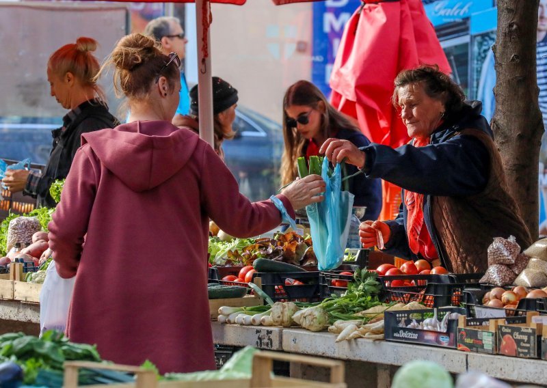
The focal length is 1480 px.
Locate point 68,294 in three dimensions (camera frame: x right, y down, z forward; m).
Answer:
(-0.83, 0.41, 6.03)

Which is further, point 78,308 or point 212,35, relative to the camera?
point 212,35

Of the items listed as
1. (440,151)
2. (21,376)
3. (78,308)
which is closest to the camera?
(21,376)

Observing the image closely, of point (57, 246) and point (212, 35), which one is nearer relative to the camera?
point (57, 246)

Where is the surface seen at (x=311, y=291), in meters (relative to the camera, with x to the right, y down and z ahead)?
(0.19, 0.48, 7.35)

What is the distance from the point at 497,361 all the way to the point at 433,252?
3.27 m

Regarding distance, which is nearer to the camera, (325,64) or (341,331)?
(341,331)

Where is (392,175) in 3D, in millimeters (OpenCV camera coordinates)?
(577, -91, 7170)

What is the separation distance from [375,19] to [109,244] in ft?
21.4

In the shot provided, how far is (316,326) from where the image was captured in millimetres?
6285

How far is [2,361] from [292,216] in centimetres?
228

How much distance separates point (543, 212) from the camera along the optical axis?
1267 cm

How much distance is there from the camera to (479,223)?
7.71m

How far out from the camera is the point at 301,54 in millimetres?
15315

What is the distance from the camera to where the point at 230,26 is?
15.5m

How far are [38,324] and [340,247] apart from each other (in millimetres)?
3375

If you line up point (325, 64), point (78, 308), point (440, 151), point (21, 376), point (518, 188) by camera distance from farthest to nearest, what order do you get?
point (325, 64) > point (518, 188) > point (440, 151) > point (78, 308) > point (21, 376)

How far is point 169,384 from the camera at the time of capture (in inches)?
133

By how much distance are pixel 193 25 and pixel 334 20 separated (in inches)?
57.2

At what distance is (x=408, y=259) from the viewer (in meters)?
8.69

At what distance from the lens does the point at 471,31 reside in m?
13.2

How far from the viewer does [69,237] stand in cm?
537

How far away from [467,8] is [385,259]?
4.33 m
